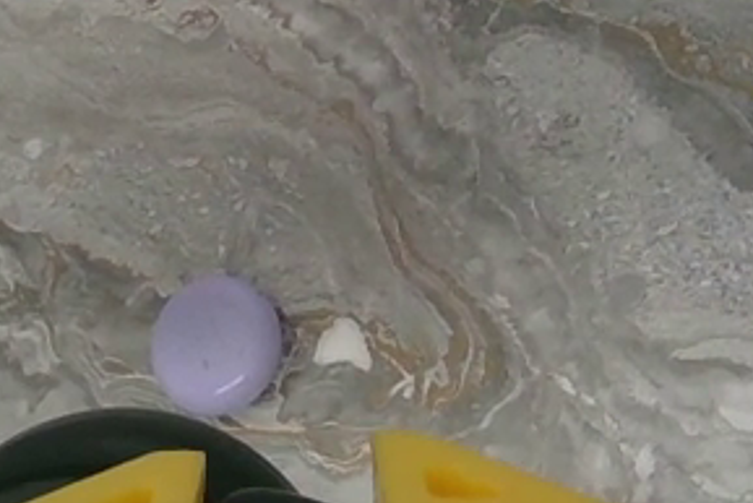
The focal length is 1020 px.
If the lilac disc were pushed sideways toward the image's middle, would it go left or right? Answer: Right.
If this photo were flipped horizontally, which side would the lilac disc be on, right or left? Answer: Right.
